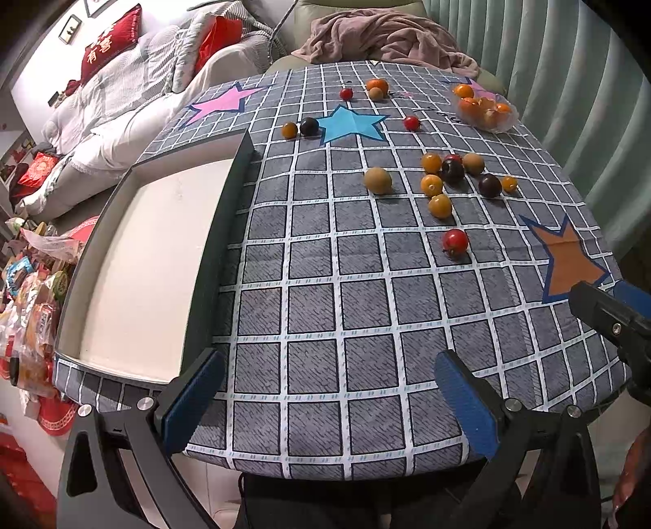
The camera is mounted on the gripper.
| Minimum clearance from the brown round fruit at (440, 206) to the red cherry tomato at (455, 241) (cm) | 2.4 |
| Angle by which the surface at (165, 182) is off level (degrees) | 3 |
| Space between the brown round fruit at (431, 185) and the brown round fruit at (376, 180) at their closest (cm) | 3.0 |
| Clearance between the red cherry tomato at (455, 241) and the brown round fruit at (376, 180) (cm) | 7.1 |
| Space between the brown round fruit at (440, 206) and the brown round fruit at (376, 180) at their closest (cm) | 3.9 |
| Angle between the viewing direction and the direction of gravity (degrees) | 31 |
